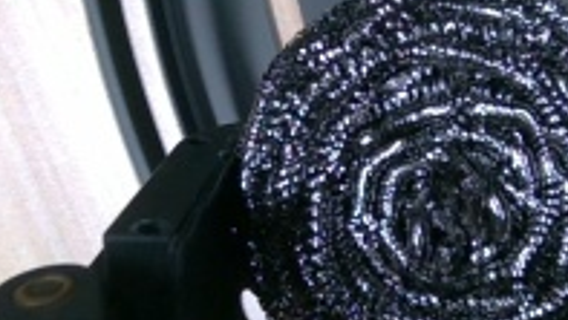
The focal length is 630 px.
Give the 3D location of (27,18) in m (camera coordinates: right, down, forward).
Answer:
(-0.068, -0.038, 0.176)

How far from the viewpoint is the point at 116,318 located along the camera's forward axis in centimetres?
6.9

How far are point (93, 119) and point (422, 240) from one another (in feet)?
0.408

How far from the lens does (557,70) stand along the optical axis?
0.065m

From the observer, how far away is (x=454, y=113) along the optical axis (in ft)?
0.216

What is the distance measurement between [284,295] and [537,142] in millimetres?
34

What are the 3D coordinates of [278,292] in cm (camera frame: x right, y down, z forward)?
(0.0, 1.6, 7.6)

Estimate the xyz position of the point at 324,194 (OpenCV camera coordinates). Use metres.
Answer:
(0.005, 0.004, 0.071)

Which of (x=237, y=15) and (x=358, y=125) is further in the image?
(x=237, y=15)

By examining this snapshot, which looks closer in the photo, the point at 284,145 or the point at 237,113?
the point at 284,145

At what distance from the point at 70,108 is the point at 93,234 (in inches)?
1.34

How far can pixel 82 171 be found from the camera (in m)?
0.172

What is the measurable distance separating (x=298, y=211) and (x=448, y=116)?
0.066 feet

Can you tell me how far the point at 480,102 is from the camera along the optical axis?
0.065m

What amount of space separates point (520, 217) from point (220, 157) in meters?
0.041

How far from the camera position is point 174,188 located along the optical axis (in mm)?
78

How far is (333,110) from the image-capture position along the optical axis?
71mm

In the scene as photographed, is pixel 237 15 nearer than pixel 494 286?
No

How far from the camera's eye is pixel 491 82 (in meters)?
0.065

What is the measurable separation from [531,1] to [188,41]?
0.109m

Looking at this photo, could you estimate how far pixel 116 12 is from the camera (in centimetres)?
16.9
